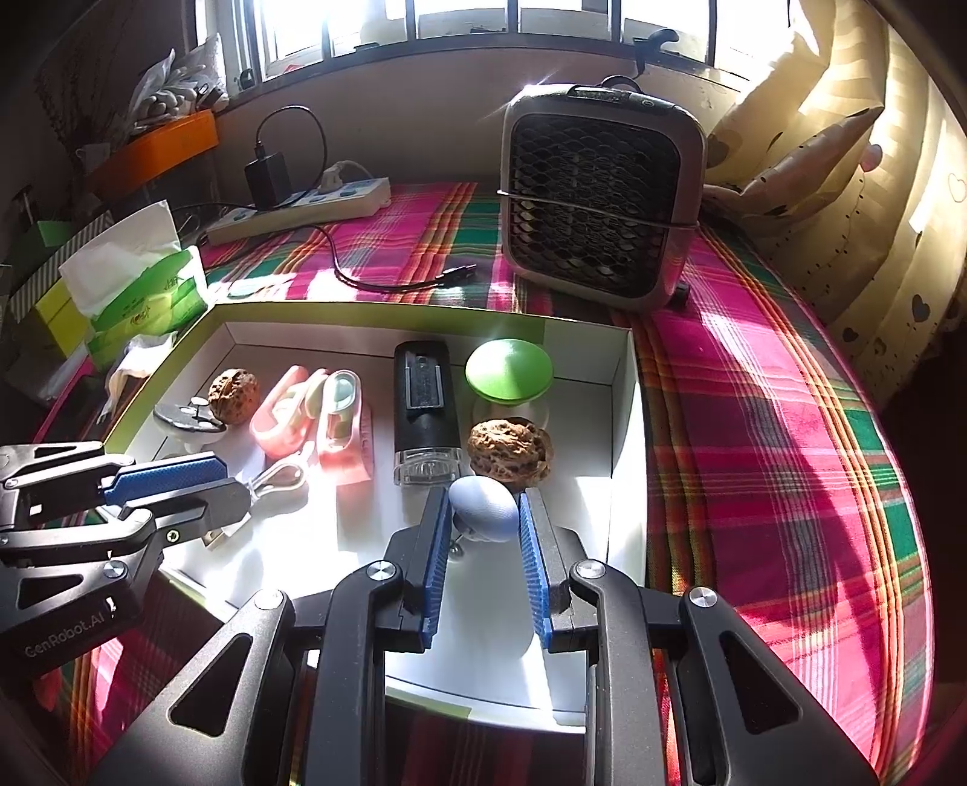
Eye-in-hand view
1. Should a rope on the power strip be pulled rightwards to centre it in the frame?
yes
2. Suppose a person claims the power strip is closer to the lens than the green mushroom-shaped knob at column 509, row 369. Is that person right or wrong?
wrong
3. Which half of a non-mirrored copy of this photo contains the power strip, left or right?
left
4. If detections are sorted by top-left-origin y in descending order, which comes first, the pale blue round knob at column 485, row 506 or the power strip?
the pale blue round knob
